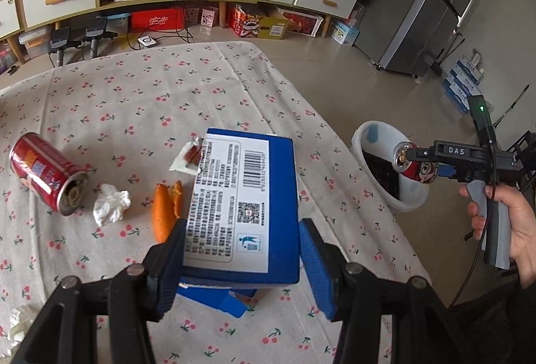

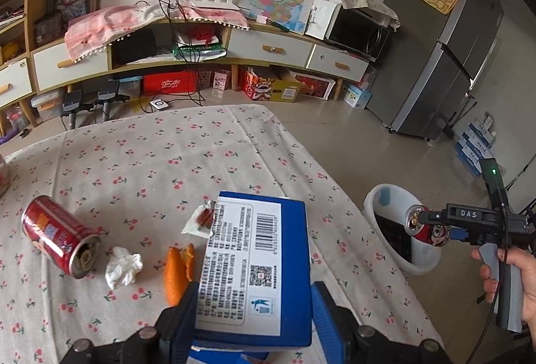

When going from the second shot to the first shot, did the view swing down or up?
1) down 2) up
1
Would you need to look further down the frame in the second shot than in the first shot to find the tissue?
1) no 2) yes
2
